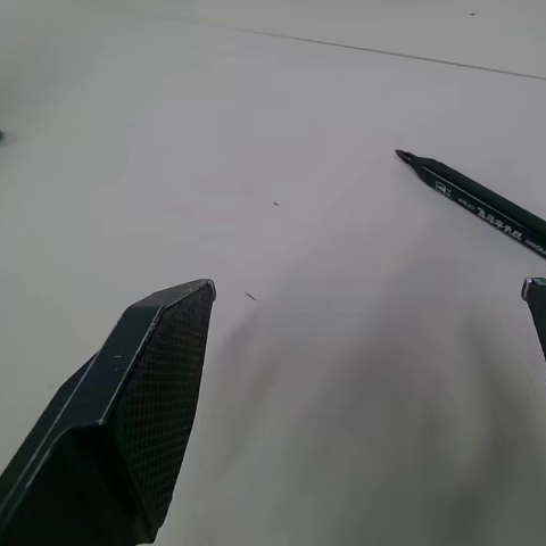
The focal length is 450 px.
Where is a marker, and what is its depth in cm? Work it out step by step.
Location: (506, 223)
Endpoints: (528, 247), (543, 220)
Span in pixels = √((543 − 528)² + (247 − 220)²) = 31 px
True span ≈ 1.1 cm
Depth = focal length × true span ÷ span in pixels = 450 × 1.1 ÷ 31 = 16.0 cm
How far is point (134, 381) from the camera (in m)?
0.062
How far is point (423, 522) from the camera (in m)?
0.115
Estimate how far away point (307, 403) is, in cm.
14.0
